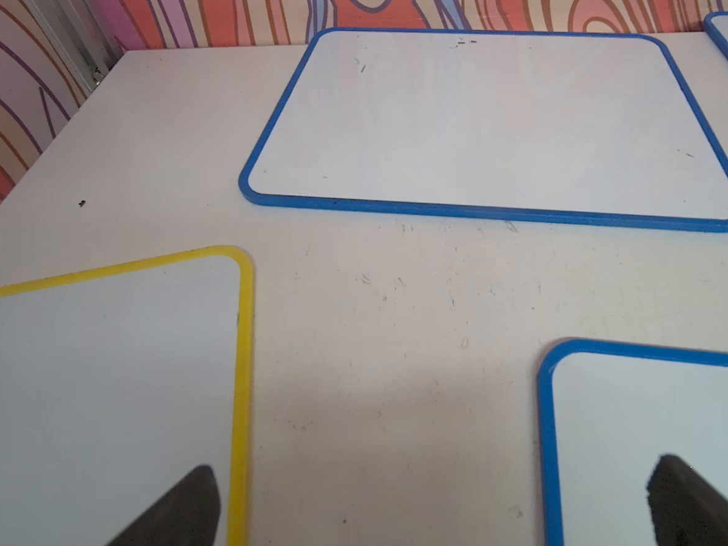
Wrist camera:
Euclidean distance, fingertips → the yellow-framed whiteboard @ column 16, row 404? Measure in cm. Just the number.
18.9
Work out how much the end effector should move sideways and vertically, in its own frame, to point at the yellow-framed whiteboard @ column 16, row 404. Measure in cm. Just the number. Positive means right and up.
[-17.1, -4.4]
